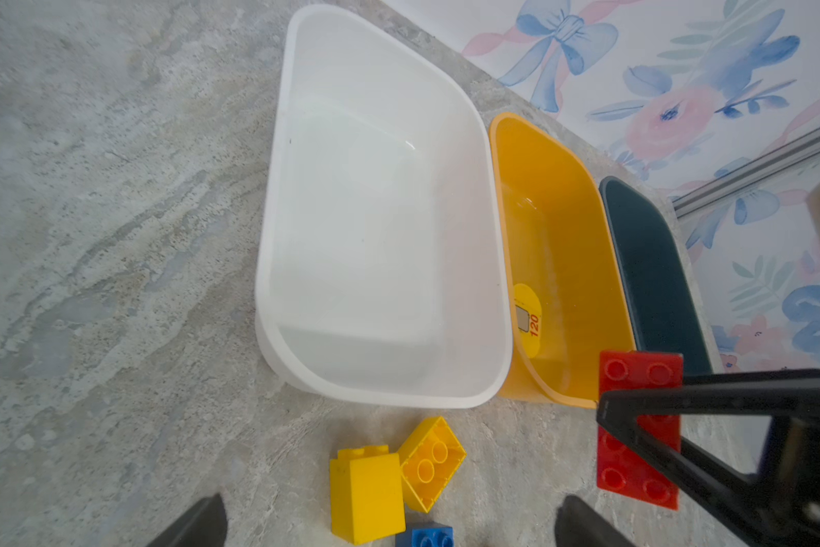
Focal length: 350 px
[request] Check the distance from my fingertips to the white tub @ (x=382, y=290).
[reply] Estimated at 7.2 in.
[request] How far should you strafe to line up with the yellow lego @ (x=365, y=477)?
[reply] 0.5 in to the left, more or less.
[request] Can you see if the long red lego @ (x=629, y=369) is left of the fingertips? True or false?
[reply] false
[request] Robot, how far forward along the approach axis is the long red lego @ (x=629, y=369) from your fingertips?
[reply] 3.0 in in the pointing direction.
[request] What forward advance puts the fingertips level with the yellow lego @ (x=365, y=477)?
[reply] That'd be 2.8 in.
